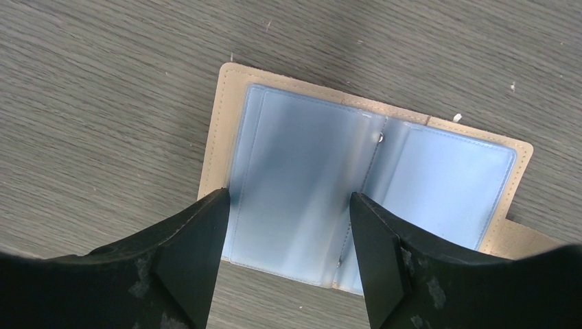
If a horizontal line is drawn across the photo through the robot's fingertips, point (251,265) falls below it.
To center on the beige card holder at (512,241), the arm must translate right.
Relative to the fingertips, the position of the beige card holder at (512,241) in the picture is lower.
